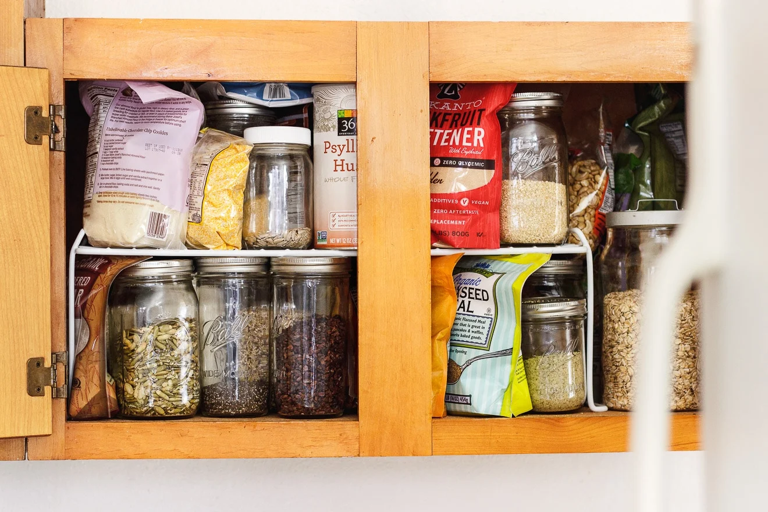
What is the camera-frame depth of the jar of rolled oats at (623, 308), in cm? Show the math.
Edges: (668, 210), (672, 410)
Real size parallel to the image plane ≈ 30.1 cm
Apparent size = sqrt((672 - 668)^2 + (410 - 210)^2) = 200 px
Focal length ≈ 700 px
Depth = focal length * real size / apparent size = 700 * 30.1 / 200 = 105.3 cm
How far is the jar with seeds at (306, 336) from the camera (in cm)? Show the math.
Edges: (311, 256), (311, 417)
Real size parallel to the image plane ≈ 23.8 cm
Apparent size = 417 - 256 = 161 px
Depth = focal length * real size / apparent size = 700 * 23.8 / 161 = 103.5 cm
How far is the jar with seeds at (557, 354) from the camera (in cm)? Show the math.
Edges: (554, 297), (554, 412)
Real size parallel to the image plane ≈ 17.6 cm
Apparent size = 412 - 297 = 115 px
Depth = focal length * real size / apparent size = 700 * 17.6 / 115 = 107.1 cm
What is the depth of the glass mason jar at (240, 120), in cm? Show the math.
Edges: (204, 106), (275, 124)
Real size parallel to the image plane ≈ 11.4 cm
Apparent size = sqrt((275 - 204)^2 + (124 - 106)^2) = 73 px
Depth = focal length * real size / apparent size = 700 * 11.4 / 73 = 109.3 cm
